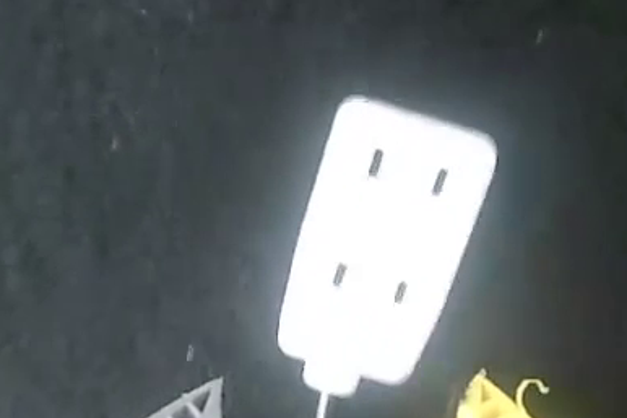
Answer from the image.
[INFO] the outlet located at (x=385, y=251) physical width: 33 mm.
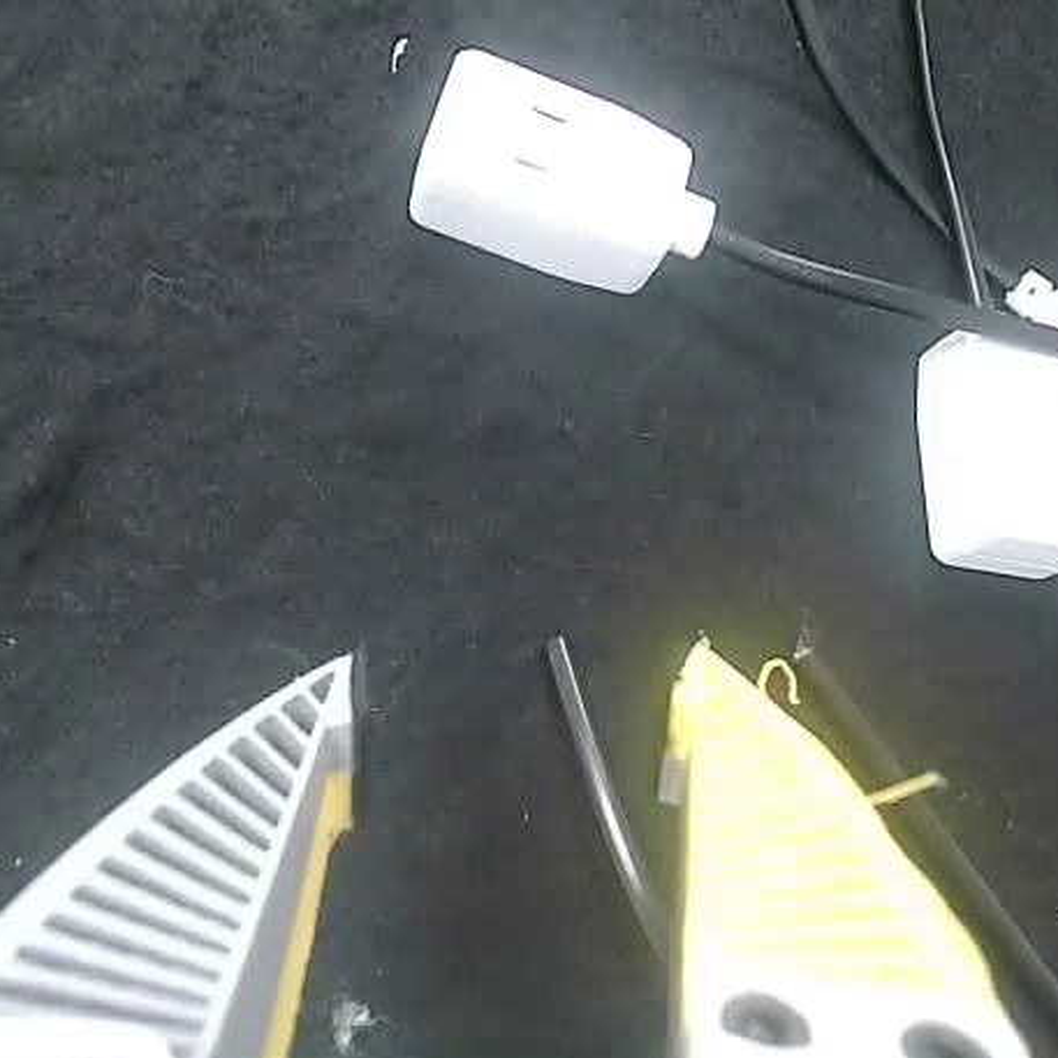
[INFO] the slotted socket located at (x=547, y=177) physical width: 34 mm.
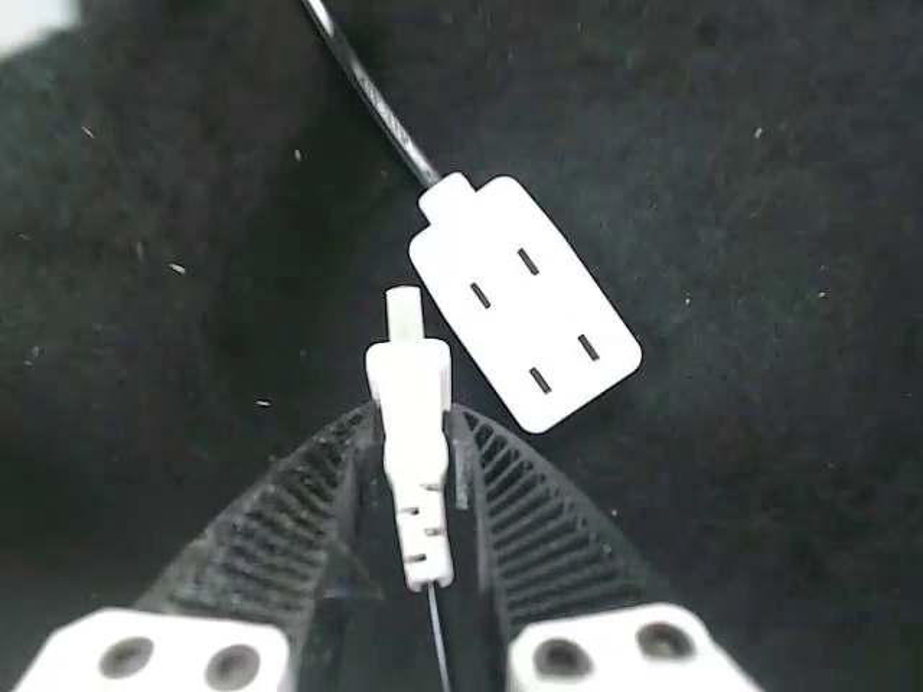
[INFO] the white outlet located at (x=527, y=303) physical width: 32 mm.
